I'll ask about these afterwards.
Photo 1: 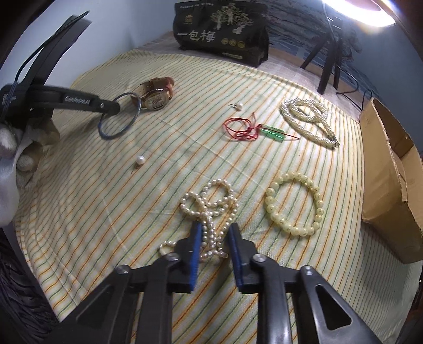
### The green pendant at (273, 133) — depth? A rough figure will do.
approx. 168 millimetres

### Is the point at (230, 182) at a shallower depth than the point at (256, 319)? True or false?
false

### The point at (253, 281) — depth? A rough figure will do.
approx. 64 millimetres

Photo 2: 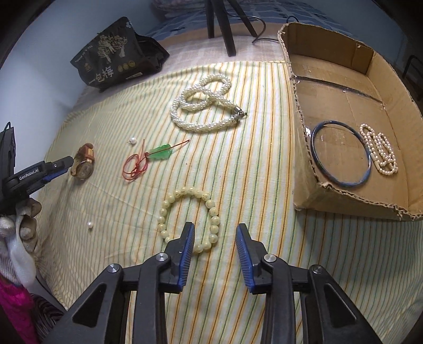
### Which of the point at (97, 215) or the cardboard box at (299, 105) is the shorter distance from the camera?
the cardboard box at (299, 105)

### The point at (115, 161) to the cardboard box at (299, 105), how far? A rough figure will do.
approx. 220 millimetres

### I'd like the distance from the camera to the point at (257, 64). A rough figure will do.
approx. 188 millimetres

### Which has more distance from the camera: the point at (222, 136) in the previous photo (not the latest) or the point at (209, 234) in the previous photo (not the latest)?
the point at (222, 136) in the previous photo (not the latest)

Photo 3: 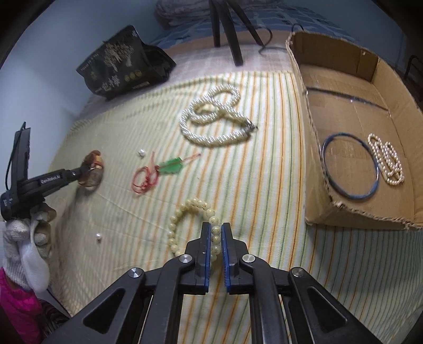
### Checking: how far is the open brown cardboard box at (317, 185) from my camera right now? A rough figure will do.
approx. 77 millimetres

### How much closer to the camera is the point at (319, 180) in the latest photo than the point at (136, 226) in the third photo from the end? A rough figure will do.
50 millimetres

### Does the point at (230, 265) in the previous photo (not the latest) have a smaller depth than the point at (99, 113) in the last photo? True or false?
true

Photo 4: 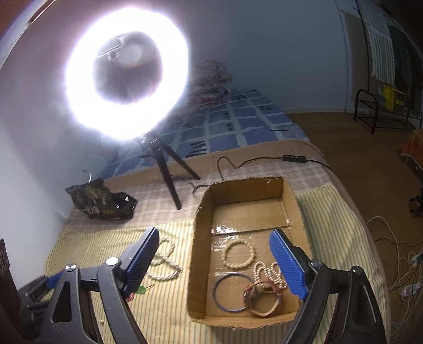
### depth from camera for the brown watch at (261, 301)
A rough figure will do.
approx. 198 millimetres

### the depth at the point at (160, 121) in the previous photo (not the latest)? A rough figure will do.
approx. 216 millimetres

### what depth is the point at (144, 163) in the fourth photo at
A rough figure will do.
approx. 648 millimetres

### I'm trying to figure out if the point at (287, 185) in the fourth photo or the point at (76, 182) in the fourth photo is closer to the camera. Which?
the point at (287, 185) in the fourth photo

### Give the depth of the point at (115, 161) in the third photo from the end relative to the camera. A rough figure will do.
approx. 196 millimetres

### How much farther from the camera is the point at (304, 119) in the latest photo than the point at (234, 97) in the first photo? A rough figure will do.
1120 millimetres

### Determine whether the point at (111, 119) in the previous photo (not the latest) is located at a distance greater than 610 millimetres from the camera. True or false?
false

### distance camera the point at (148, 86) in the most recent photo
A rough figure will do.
approx. 253 millimetres

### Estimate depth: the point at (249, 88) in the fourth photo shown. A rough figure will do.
approx. 1311 millimetres

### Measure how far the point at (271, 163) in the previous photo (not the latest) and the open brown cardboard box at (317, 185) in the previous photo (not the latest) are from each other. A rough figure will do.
approx. 71 millimetres

